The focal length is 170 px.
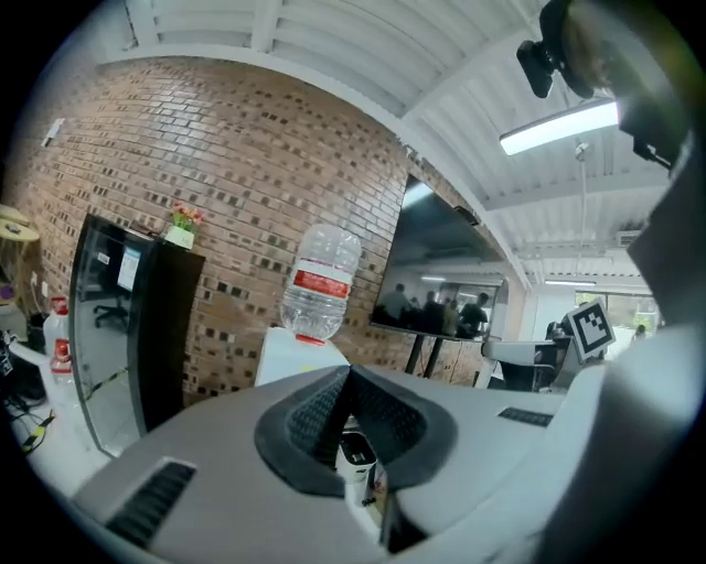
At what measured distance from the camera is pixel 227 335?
728 millimetres

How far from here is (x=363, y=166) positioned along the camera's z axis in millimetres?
1043

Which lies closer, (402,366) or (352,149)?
(352,149)

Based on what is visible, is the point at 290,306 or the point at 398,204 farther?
the point at 398,204

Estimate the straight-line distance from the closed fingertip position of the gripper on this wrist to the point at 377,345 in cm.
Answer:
113.5

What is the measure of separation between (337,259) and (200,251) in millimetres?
717

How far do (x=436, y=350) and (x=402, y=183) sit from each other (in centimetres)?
130.8

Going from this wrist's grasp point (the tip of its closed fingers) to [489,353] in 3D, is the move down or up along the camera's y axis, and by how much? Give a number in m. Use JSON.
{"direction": "down", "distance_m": 0.050}

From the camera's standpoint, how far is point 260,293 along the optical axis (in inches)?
31.67

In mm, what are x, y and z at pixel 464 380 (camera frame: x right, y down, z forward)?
(1592, 1442, 1902)

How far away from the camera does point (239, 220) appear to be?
0.738m

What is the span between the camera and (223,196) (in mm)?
686

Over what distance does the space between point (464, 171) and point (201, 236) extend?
277.9 cm

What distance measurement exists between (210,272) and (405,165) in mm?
1594

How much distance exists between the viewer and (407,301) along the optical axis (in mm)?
718

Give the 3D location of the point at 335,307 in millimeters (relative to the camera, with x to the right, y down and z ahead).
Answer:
(-66, 104, 614)

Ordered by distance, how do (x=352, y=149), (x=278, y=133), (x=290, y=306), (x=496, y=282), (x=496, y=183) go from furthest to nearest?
(x=496, y=183) → (x=496, y=282) → (x=352, y=149) → (x=278, y=133) → (x=290, y=306)

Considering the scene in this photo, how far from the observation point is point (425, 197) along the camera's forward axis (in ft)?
2.462

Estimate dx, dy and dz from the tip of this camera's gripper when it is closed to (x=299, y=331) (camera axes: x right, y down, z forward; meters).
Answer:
(-0.203, 0.130, 0.459)

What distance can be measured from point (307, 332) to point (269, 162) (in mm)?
943

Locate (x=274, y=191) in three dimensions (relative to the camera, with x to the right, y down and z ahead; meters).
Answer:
(-0.439, -0.495, 0.804)

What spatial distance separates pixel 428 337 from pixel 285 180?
1.656 m

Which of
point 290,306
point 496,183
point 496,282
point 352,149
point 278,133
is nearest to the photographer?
point 290,306

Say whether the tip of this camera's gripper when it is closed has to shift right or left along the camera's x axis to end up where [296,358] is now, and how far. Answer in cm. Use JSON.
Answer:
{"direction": "left", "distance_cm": 19.5}

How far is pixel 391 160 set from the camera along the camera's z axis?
1.153 m

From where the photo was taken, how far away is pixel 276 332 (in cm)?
66.4

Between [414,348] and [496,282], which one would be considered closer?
[414,348]
